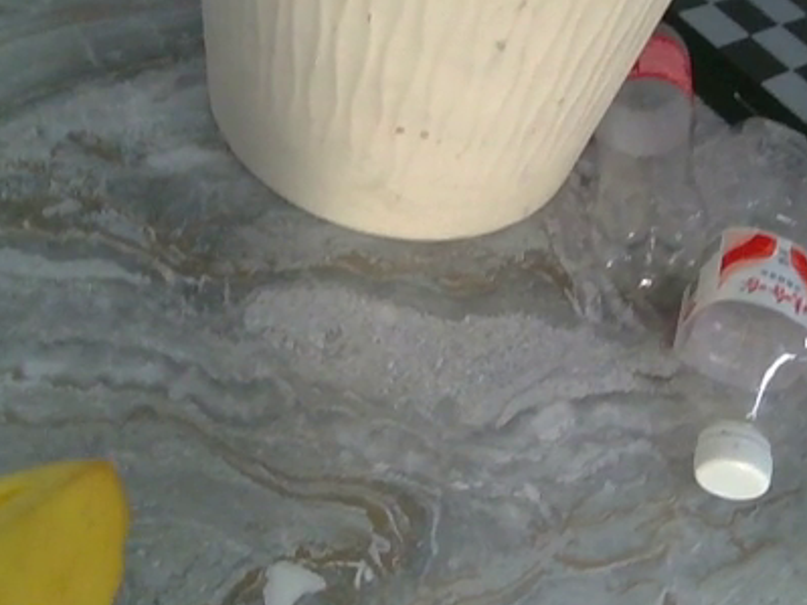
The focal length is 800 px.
How far ahead of the fingertips, along the approach axis, is the bottle at pixel (747,324)? Reply in plain English. The fingertips would draw level with the bottle at pixel (747,324) after a forward move of 23.7 centimetres.
What is the lateral distance, with direction, from the gripper tips to the bottle at pixel (747,324)? Reply in plain English. Compared with the fingertips, the bottle at pixel (747,324) sits off to the side by 10.6 centimetres right.
